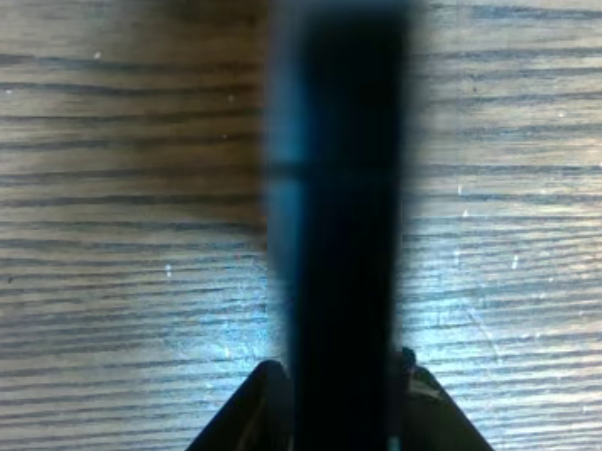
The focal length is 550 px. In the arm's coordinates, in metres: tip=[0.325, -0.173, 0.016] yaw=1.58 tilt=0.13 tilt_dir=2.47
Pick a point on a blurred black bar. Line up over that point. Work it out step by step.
Blurred black bar: pixel (340, 181)
Spot straight below the gripper: (337, 328)
Error right in the picture ~ 0.000 m
Error up in the picture ~ 0.032 m
Picture right, in the arm's axes = (cos(yaw), sin(yaw)) = (cos(1.58), sin(1.58)) = (-0.009, 1.000)
Picture up, in the arm's axes = (-sin(yaw), cos(yaw)) = (-1.000, -0.009)
Move = error right * picture right + error up * picture up = 0.000 * (-0.009, 1.000) + 0.032 * (-1.000, -0.009) = (-0.032, 0.000) m
Target = tip + move = (0.325, -0.173) + (-0.032, 0.000) = (0.293, -0.173) m
Distance to move = sqrt((-0.032)**2 + 0.000**2) = 0.032 m
Lined up already (within 0.02 m)? 0.032 >= 0.02, so no
